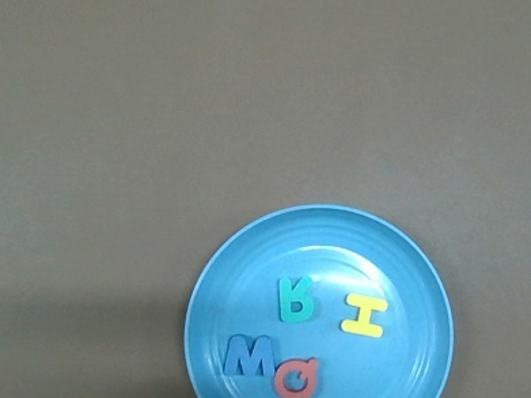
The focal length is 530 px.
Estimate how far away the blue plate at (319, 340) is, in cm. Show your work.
True span ≈ 19.6 cm
Edges: (185, 338), (452, 338)
Span in pixels = 452 - 185 = 267 px
Depth = focal length · true span / span in pixels = 530 · 19.6 / 267 = 38.9 cm
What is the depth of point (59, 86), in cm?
39.7
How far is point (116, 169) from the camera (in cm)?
40.0
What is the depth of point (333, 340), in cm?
40.5
